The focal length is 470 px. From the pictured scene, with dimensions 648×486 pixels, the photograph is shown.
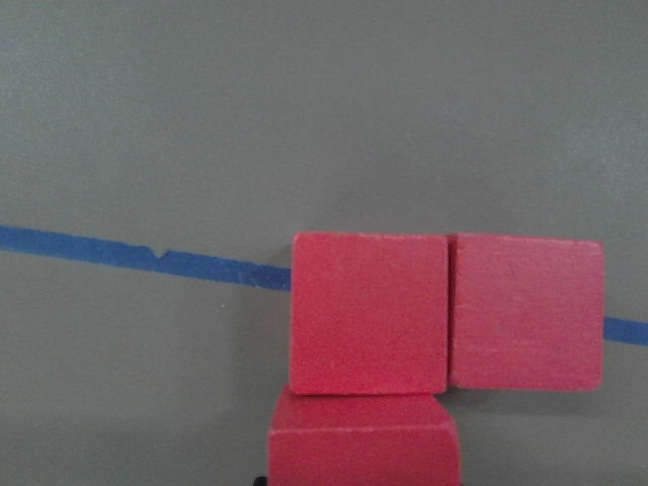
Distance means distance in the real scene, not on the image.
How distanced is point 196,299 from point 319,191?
0.224 ft

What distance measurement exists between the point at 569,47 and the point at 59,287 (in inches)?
9.69

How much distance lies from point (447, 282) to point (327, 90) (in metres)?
0.102

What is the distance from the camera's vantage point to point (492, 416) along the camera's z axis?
20.2 cm

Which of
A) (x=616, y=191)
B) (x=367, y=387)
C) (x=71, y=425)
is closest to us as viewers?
(x=367, y=387)

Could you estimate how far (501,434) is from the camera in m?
0.203

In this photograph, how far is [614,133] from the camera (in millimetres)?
216

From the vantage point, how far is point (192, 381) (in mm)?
194

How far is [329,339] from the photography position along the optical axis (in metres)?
0.150

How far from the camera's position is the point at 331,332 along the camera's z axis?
0.150 m

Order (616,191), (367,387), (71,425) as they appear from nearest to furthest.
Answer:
1. (367,387)
2. (71,425)
3. (616,191)

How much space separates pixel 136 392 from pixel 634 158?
243 mm

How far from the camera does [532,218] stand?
0.688 feet

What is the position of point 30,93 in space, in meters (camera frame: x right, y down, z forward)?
(-0.120, -0.062, 0.192)

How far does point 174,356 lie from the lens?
0.634 feet

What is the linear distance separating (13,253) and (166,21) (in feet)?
0.375

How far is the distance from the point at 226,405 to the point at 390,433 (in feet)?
0.295

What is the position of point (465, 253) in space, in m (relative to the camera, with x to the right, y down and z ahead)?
(0.046, 0.003, 0.154)

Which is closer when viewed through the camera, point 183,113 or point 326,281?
point 326,281

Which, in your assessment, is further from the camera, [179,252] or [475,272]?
[179,252]

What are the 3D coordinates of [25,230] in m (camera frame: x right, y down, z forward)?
(-0.120, -0.006, 0.189)

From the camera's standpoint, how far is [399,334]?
0.498 ft

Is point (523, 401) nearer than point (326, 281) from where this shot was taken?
No
